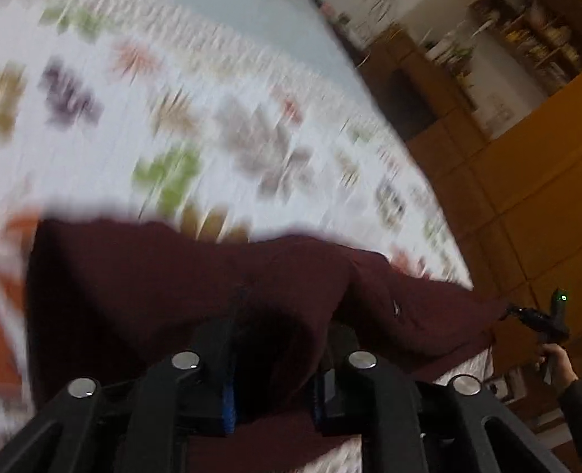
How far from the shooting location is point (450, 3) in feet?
6.692

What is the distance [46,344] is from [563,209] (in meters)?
1.923

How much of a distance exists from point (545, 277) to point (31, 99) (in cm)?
192.5

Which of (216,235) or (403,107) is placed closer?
(216,235)

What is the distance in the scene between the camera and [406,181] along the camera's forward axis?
825mm

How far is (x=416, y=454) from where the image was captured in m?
0.049

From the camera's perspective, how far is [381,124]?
960mm

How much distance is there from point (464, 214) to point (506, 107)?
112.2 cm

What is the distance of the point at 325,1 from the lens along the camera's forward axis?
1894 mm

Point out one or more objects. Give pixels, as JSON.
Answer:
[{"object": "dark maroon pants", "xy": [160, 290]}]

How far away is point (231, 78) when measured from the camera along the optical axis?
1.642ft

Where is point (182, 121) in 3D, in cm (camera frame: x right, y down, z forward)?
(-12.5, -13.1, 36.5)

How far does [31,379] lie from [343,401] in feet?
0.560

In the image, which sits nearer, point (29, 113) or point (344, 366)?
point (344, 366)

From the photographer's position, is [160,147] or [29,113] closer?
[29,113]

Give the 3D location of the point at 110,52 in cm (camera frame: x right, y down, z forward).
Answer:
(-22.2, -22.2, 33.5)

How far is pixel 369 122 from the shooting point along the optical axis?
87.7 centimetres

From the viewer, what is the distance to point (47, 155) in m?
0.209
